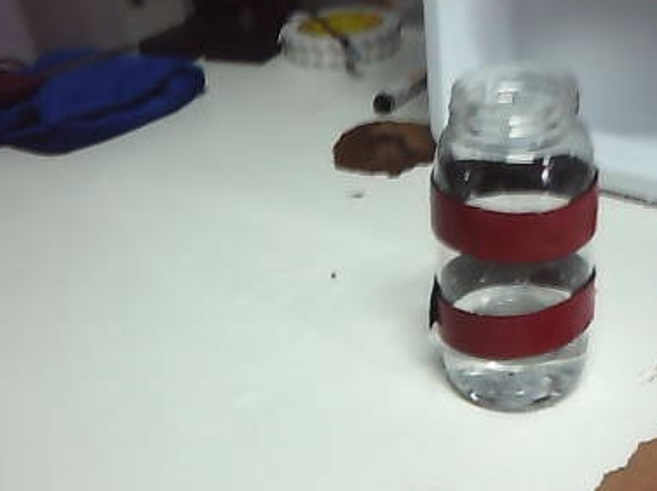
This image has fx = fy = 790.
- What's the distance to point (x=609, y=401) from the camera position?
- roughly 12.9 inches
- Depth of point (x=253, y=343) from the viewer?
- roughly 15.8 inches
- How far off is point (x=44, y=26) from whoever took this picture?
- roughly 84.0 inches
- Report the point-to-point distance between point (x=253, y=343) and point (x=609, y=401).
- roughly 6.9 inches
- Using depth, how far is point (x=44, y=26) from point (x=35, y=216)?
- roughly 68.1 inches
